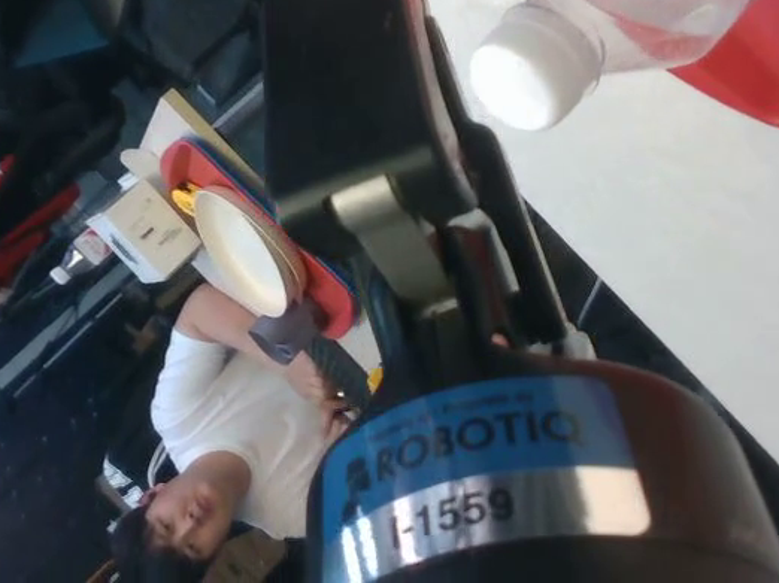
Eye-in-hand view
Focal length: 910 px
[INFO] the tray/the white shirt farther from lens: the white shirt
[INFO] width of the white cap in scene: 3.1 cm
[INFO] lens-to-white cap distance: 24.7 cm
